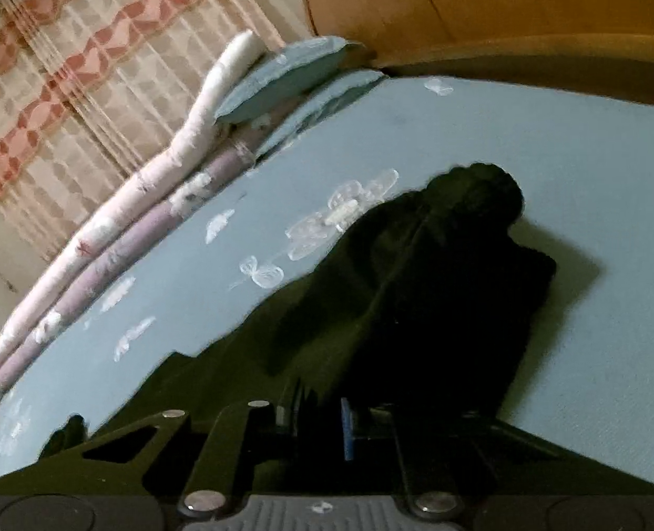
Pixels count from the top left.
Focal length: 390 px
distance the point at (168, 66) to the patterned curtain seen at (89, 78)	534mm
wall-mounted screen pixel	no wall-mounted screen visible
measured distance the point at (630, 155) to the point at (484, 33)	328mm
